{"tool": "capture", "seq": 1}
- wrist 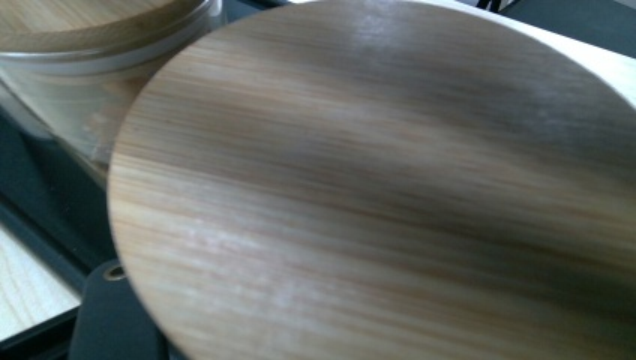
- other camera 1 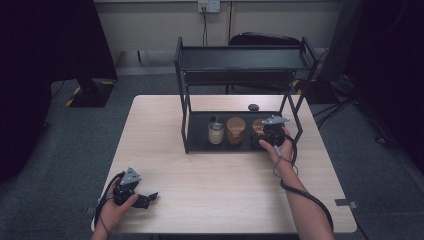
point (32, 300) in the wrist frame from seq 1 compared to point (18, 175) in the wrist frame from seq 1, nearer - point (32, 300) in the wrist frame from seq 1
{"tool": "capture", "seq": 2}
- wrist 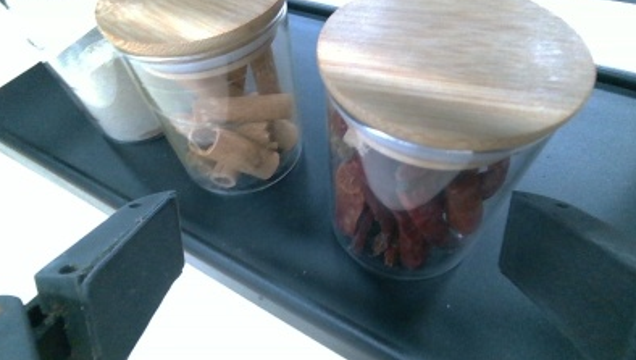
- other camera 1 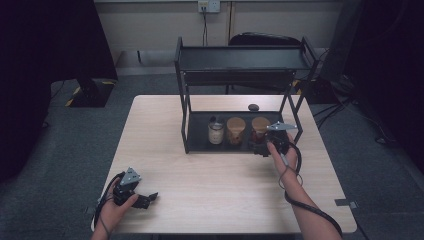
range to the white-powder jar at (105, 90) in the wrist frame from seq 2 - 16.5 cm
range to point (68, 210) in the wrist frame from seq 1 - 13.5 cm
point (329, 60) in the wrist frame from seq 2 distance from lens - 9.0 cm
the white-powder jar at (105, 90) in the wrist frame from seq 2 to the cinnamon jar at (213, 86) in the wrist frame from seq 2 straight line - 7.9 cm
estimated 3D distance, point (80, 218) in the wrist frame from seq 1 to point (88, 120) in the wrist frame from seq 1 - 6.6 cm
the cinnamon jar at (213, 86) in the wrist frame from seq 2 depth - 12.1 cm
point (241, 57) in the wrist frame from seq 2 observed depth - 11.5 cm
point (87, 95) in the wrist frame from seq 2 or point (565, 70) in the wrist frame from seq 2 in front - point (565, 70) in the wrist frame from seq 2
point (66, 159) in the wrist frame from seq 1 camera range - 15.0 cm
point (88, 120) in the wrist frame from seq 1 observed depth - 8.8 cm
